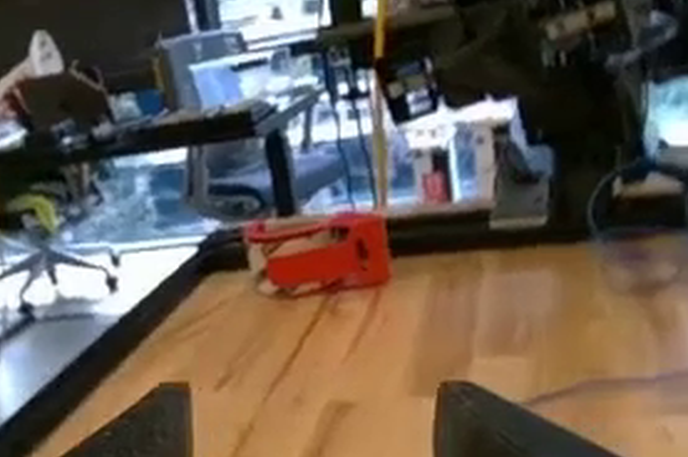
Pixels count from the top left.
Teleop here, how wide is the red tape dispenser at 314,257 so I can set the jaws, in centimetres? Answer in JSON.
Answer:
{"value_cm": 6.1}
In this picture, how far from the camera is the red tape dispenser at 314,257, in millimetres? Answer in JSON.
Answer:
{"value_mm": 697}
